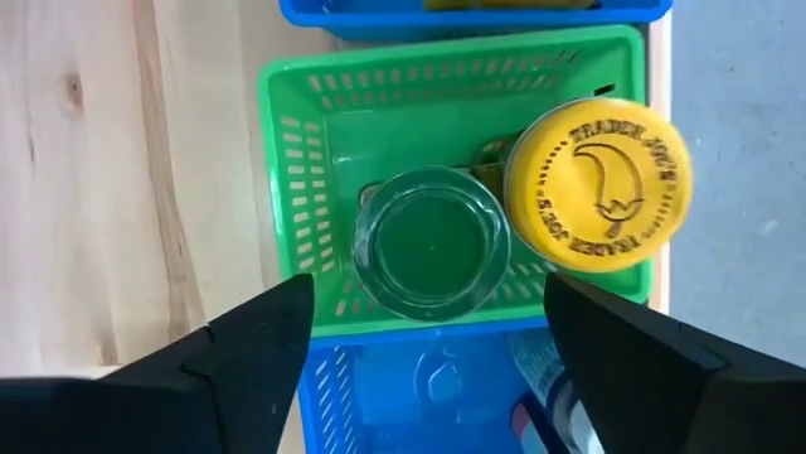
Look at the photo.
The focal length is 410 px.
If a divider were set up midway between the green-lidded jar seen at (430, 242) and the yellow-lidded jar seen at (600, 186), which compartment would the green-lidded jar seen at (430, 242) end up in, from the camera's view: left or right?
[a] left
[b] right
[a] left
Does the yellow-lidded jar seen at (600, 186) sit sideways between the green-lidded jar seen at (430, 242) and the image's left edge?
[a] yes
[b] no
[b] no
